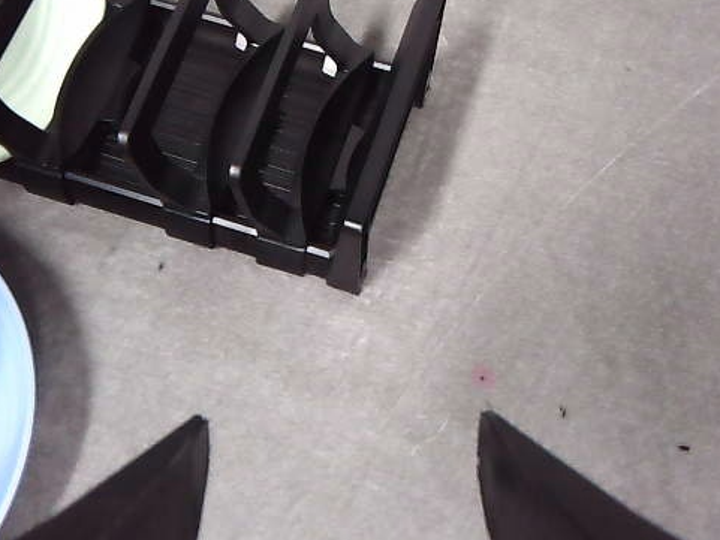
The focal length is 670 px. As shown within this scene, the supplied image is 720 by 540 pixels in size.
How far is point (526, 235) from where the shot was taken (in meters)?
0.33

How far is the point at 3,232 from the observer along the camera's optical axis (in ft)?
1.06

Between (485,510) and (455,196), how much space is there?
0.774 feet

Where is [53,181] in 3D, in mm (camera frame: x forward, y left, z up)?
(312, 143, 41)

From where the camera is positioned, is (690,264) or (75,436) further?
(690,264)

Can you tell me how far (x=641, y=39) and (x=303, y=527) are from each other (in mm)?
301

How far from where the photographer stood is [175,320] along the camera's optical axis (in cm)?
31.1

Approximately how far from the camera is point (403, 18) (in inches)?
14.48

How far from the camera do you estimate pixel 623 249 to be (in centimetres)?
32.8

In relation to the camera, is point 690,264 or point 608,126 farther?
point 608,126

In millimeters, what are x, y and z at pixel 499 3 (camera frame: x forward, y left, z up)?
(373, -76, 145)

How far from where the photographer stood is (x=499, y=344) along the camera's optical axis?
0.31 metres

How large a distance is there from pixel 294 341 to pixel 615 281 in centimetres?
15.4

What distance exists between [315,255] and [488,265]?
0.277ft

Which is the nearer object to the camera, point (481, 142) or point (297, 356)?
point (297, 356)

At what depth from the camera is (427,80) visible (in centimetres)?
34.3

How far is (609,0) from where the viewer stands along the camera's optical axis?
14.77 inches
